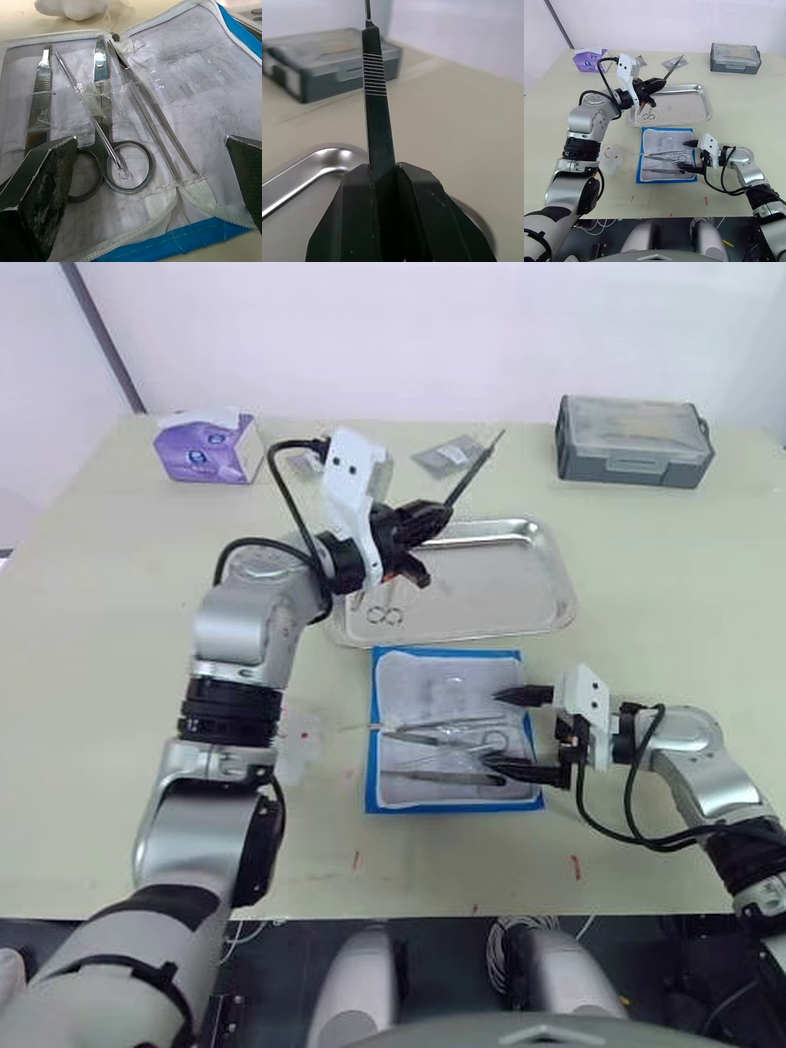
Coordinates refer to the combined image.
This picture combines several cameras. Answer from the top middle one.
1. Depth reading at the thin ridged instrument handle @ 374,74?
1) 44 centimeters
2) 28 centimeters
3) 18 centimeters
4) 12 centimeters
4
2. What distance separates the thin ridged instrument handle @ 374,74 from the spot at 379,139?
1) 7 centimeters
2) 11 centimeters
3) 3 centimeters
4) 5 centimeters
3
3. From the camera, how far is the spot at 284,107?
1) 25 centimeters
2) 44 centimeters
2
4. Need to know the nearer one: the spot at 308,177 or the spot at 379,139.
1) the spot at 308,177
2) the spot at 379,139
2
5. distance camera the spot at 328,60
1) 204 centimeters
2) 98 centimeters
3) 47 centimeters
3
